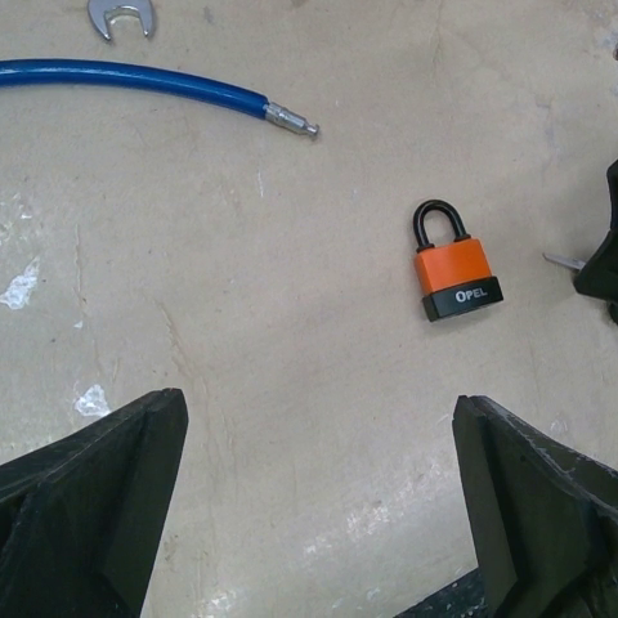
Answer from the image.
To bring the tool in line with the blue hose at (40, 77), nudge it left.
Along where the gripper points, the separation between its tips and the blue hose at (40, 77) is 21.0 centimeters.
